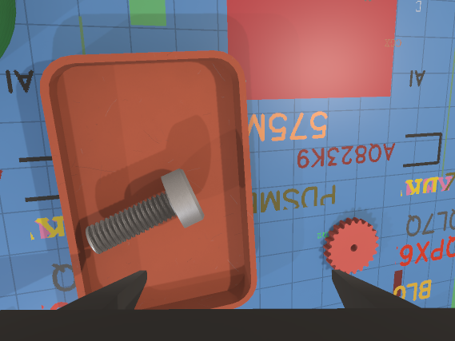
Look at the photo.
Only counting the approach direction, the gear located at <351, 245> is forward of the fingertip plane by 15.2 cm.
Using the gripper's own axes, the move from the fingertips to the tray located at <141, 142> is 6.8 cm to the left, 4.9 cm up and 10.2 cm forward.
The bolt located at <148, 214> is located 10.1 cm from the end effector's fingertips.
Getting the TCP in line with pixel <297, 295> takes 5.0 cm to the right and 8.7 cm down.
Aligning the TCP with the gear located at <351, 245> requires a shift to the right.
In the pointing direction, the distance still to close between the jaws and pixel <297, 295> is 15.3 cm.
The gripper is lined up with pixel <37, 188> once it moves 13.3 cm to the left and 1.9 cm up.
